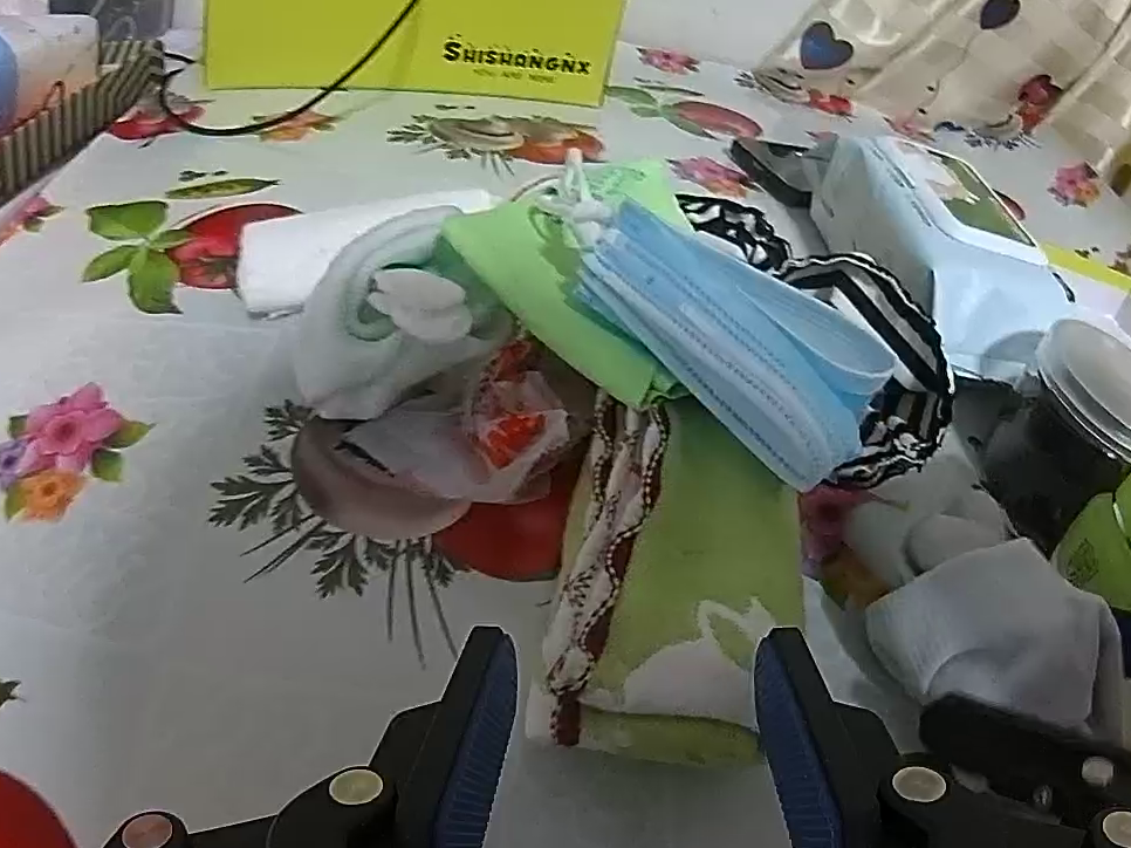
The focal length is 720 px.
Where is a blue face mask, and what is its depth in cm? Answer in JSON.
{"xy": [786, 369], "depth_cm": 16.1}
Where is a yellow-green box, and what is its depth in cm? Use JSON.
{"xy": [493, 25], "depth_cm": 38.1}
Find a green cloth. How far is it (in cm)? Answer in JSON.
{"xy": [519, 247], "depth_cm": 19.4}
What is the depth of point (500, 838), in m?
0.135
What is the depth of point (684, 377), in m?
0.172
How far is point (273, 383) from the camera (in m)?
0.208
